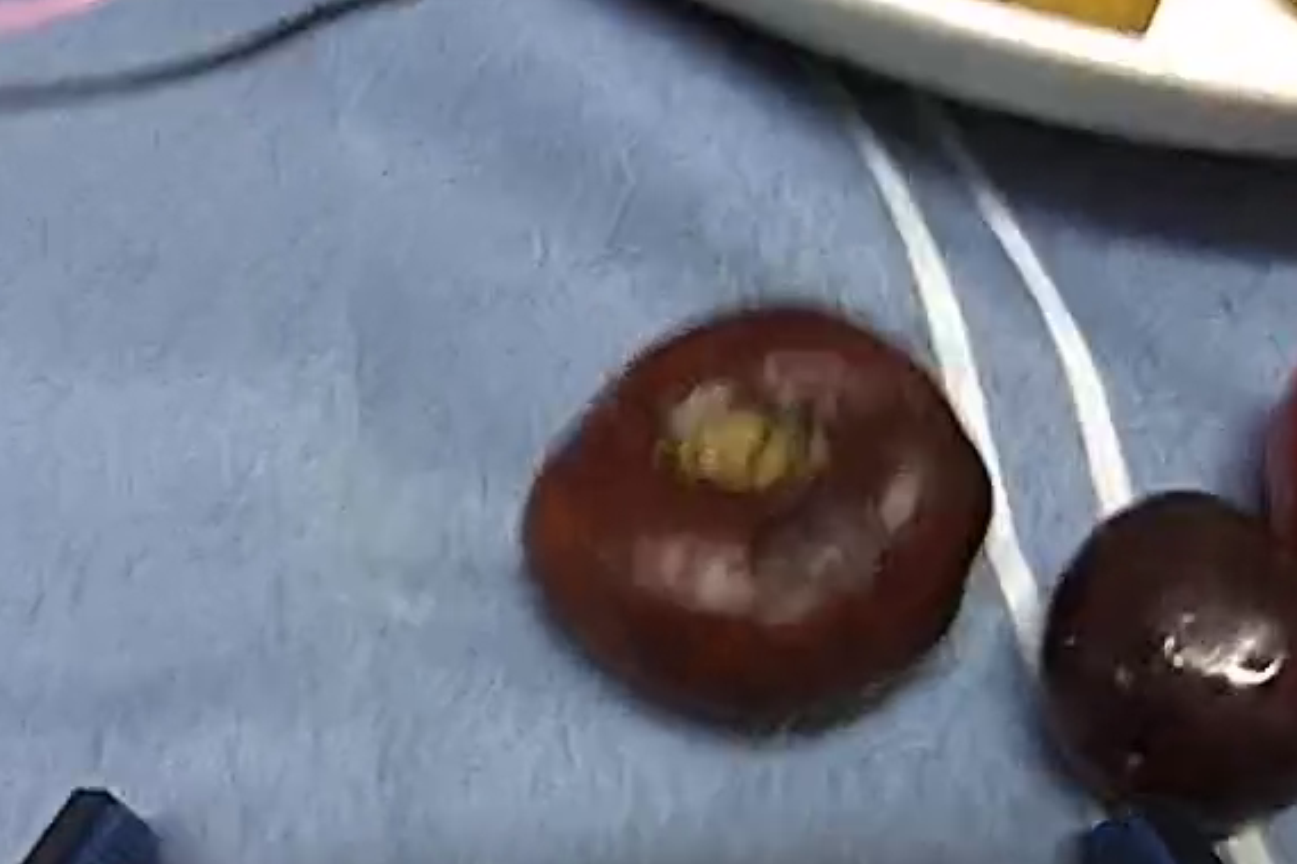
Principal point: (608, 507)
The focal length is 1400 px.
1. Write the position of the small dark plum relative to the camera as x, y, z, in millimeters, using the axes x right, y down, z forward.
50, 19, 111
